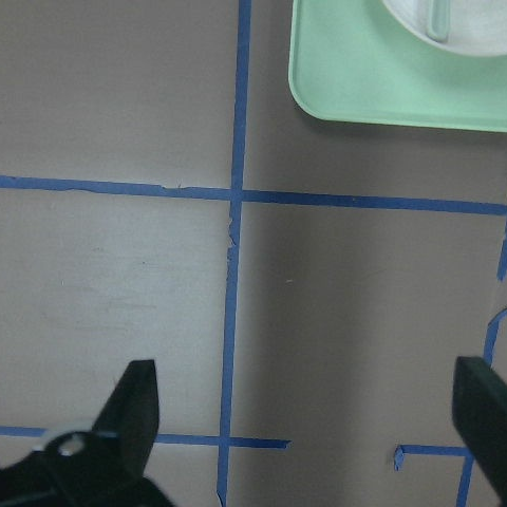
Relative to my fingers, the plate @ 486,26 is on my right.
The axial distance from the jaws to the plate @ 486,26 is 27.2 cm.
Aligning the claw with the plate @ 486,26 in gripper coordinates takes 15.4 cm right and 16.4 cm up.
